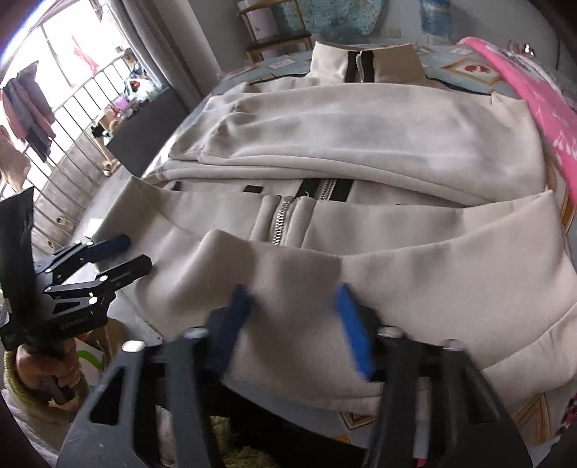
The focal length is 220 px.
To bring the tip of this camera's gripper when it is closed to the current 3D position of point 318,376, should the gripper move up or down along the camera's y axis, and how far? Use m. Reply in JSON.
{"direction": "down", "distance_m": 0.040}

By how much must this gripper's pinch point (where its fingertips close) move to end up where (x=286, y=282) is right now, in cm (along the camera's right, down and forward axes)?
(-0.5, -1.0, 0.1)

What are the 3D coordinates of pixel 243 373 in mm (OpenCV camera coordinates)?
(-29, 79, 110)

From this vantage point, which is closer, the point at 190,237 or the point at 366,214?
the point at 366,214

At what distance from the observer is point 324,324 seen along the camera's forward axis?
0.119 metres

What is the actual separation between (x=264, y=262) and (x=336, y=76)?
0.286 metres

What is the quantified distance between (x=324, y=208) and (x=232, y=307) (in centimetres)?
9.7

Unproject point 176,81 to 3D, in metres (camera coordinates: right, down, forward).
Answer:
(-0.814, -1.083, 1.107)

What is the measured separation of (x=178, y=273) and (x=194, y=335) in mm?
97

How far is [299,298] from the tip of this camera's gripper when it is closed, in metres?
0.005

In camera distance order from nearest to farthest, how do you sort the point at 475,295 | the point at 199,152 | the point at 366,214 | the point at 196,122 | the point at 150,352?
1. the point at 150,352
2. the point at 475,295
3. the point at 366,214
4. the point at 199,152
5. the point at 196,122

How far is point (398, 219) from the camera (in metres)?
0.133

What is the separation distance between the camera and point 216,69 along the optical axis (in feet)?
4.043

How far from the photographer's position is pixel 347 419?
0.096 m

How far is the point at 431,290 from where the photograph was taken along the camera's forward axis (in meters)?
0.109

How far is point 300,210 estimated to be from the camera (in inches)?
6.47

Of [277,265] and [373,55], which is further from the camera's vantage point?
[373,55]

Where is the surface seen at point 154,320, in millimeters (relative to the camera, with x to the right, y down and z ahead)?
(-108, 64, 140)

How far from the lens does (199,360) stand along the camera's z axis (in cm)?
6.4

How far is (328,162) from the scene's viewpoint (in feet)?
0.540

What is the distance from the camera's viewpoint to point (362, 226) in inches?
5.69

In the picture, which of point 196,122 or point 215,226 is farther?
point 196,122

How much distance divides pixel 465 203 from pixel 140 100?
1668 mm

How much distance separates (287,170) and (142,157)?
1467mm

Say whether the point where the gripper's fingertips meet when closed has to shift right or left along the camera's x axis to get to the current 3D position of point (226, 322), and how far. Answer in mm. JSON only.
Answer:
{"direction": "left", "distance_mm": 29}

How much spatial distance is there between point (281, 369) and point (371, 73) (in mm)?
338

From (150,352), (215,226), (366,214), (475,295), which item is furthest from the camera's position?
(215,226)
